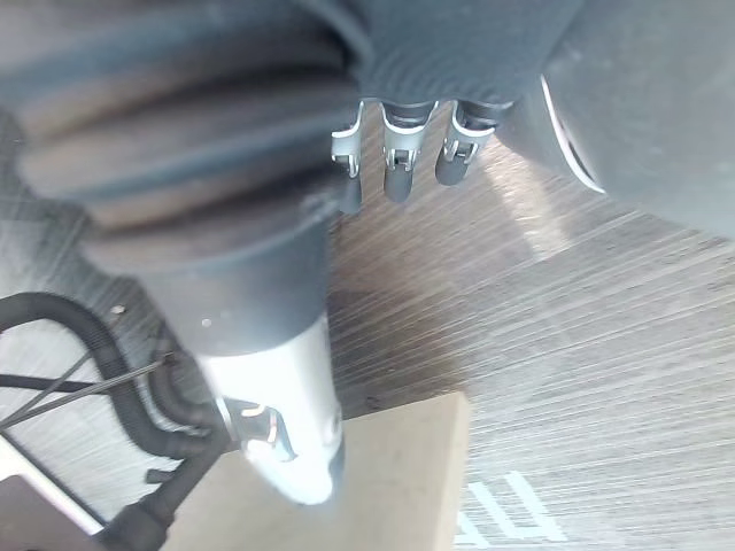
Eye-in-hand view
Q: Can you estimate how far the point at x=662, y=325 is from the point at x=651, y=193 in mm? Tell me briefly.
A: Looks like 585 mm.
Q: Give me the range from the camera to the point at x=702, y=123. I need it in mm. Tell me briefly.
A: Its depth is about 113 mm.
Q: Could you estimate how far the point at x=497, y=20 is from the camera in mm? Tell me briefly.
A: Close to 72 mm.
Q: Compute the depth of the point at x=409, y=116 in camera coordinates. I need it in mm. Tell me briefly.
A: Somewhere near 142 mm.
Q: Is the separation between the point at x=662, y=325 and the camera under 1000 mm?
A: yes
